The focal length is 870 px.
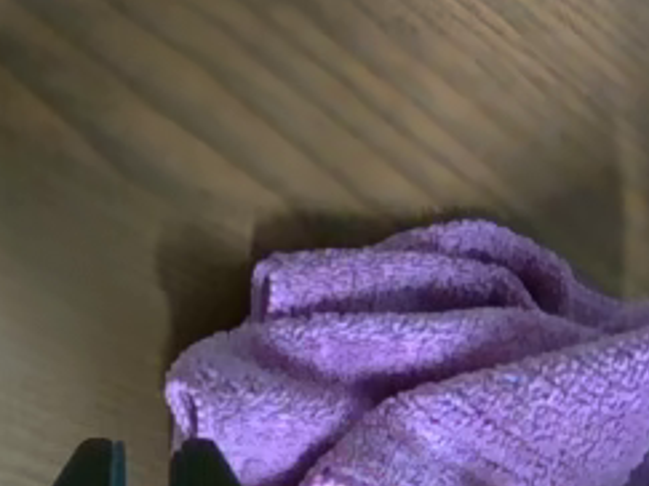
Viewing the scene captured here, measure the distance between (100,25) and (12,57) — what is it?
25mm

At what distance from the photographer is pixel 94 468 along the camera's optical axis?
84 millimetres

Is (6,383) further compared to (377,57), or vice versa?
(377,57)

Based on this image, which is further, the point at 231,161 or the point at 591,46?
the point at 591,46

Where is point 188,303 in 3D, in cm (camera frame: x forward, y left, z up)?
(24.2, 3.9, -1.7)

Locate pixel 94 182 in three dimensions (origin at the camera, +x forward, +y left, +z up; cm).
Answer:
(22.3, 6.1, 1.6)

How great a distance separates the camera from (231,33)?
0.24 m

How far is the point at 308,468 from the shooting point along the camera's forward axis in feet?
0.73

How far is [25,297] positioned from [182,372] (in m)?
0.05

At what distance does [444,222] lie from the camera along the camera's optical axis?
28.1 centimetres

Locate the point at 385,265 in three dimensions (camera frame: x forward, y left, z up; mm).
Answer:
(250, -15, -6)

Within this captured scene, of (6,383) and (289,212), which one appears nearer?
(6,383)

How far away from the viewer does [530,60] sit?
29.9 centimetres

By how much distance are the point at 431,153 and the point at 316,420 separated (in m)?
0.10

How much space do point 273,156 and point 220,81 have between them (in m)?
0.03

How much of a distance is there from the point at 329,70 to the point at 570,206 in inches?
4.16

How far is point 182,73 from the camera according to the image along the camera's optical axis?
232mm

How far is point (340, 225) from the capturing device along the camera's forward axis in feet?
0.88

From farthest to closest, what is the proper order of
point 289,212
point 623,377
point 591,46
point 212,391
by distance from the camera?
point 591,46, point 289,212, point 623,377, point 212,391

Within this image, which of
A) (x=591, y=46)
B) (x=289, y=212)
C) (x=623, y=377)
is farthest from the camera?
(x=591, y=46)

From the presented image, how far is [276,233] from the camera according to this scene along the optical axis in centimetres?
25.5

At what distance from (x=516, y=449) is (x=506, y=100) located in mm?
116

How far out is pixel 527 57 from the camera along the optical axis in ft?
0.98
